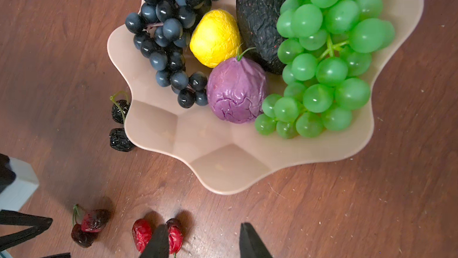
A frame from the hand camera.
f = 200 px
<question>I want to know how far the lemon located at (215, 37) is from the avocado located at (261, 13). (in inches)</question>
<answer>1.8</answer>
<question>I need to know which is nearer the camera, the peach fruit bowl located at (208, 144) or the purple fruit located at (236, 90).</question>
<answer>purple fruit</answer>
<question>I need the width of the purple fruit located at (236, 90). (in inches)</question>
<answer>2.1</answer>
